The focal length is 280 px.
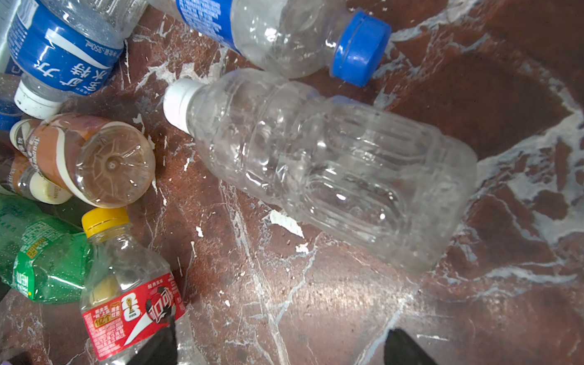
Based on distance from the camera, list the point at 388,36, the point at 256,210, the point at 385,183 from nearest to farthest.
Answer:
1. the point at 385,183
2. the point at 388,36
3. the point at 256,210

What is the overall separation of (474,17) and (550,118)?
0.06 metres

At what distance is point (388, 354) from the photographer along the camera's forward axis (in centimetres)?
9.4

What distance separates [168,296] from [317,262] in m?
0.11

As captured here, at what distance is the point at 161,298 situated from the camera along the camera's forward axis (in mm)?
192

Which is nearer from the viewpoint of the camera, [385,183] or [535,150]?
[385,183]

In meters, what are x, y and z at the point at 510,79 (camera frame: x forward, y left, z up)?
(0.145, -0.108, 0.048)

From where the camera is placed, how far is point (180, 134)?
0.717 feet

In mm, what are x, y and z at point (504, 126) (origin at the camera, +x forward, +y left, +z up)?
(147, -107, 27)

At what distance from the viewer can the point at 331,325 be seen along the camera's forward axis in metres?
0.18

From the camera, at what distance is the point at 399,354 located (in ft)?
0.28

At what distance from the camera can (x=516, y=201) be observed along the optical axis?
14.8cm

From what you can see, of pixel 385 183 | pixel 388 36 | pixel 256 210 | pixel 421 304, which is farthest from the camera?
pixel 256 210

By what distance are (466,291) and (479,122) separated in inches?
3.35

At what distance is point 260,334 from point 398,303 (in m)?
0.10

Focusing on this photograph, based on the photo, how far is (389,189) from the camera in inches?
4.30

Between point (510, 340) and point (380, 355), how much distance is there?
67 mm

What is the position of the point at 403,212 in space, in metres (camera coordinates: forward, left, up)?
(0.109, -0.042, -0.011)

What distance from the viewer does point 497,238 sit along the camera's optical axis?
15.1 cm

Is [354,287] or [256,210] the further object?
[256,210]

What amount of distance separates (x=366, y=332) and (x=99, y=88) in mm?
270

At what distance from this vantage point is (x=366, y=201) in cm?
11.3

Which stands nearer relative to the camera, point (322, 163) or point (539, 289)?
point (322, 163)
